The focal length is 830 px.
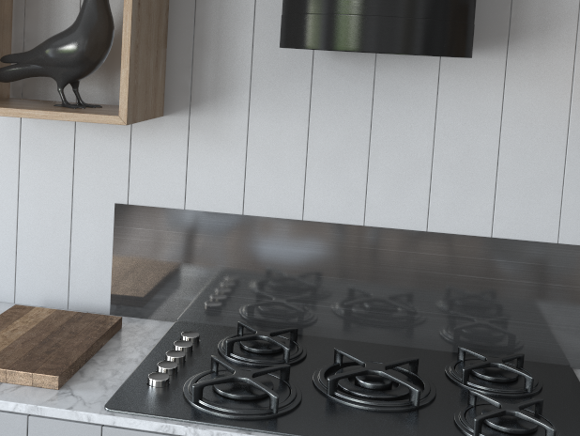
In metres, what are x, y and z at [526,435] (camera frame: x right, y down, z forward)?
(0.45, 0.41, 1.66)

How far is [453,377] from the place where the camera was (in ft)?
6.36

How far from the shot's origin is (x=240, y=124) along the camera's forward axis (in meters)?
2.08

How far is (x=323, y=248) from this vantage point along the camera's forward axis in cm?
211

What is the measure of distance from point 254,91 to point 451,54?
581 mm

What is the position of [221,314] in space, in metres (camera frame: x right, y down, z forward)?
(-0.17, 0.25, 2.17)

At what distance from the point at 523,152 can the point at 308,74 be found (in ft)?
1.79

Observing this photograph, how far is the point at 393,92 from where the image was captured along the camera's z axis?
79.2 inches

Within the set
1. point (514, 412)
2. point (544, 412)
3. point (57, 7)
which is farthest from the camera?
point (57, 7)

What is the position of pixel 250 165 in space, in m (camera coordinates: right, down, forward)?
(-0.10, -0.13, 2.09)

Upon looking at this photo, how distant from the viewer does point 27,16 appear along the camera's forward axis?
2093 mm

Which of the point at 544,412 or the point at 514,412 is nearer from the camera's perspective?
the point at 514,412

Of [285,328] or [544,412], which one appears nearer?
[544,412]

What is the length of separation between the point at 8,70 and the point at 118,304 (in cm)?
67

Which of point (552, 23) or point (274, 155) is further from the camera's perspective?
point (274, 155)

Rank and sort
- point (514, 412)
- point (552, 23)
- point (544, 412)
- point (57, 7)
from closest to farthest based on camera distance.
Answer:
1. point (514, 412)
2. point (544, 412)
3. point (552, 23)
4. point (57, 7)

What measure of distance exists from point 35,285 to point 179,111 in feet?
2.03

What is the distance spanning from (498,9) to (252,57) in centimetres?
60

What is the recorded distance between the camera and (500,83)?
1.98m

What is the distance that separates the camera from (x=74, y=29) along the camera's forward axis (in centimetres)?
189

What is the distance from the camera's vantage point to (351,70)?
2.02 m

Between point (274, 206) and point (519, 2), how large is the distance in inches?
30.2

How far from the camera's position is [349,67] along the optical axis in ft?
6.61
